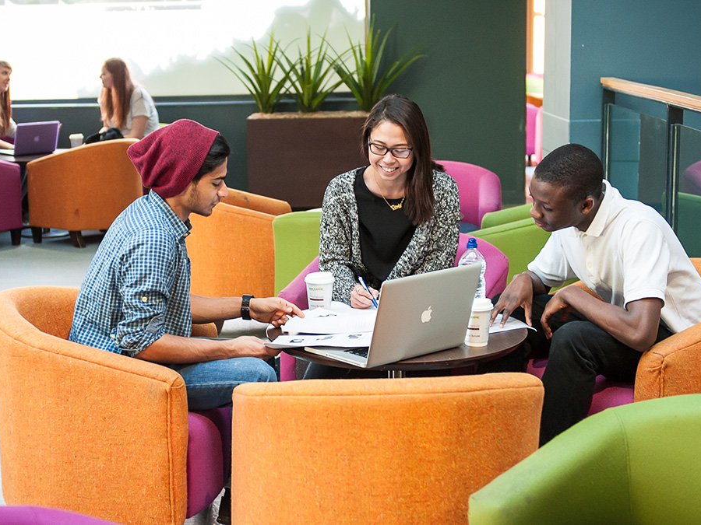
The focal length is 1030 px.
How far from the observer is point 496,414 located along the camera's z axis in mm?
2167

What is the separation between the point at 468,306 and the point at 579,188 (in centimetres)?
53

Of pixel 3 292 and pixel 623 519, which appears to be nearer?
pixel 623 519

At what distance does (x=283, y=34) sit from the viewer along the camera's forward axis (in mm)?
9320

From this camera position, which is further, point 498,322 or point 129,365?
point 498,322

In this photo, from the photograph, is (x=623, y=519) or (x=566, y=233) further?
(x=566, y=233)

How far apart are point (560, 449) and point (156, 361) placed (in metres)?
1.26

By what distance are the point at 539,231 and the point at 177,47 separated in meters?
5.76

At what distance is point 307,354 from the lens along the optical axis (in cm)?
271

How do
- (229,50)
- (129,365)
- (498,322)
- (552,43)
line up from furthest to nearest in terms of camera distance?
(229,50) → (552,43) → (498,322) → (129,365)

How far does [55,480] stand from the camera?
2.61 metres

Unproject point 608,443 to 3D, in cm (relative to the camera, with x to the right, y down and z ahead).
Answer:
(51, 36, 203)

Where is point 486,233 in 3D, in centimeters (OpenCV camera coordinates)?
(60, -13, 456)

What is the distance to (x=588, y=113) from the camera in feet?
18.8

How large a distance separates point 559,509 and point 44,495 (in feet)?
4.48

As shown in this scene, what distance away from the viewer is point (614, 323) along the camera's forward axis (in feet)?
9.14

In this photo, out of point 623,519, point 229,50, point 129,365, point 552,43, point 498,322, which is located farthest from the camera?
point 229,50

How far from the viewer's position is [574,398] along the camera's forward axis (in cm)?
282

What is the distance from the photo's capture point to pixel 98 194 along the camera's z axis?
770cm

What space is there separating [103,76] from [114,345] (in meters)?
5.65

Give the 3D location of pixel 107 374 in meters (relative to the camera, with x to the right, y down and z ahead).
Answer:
(-0.59, 0.27, 2.50)

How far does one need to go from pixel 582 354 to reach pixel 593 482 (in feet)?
2.80

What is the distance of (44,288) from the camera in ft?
10.1
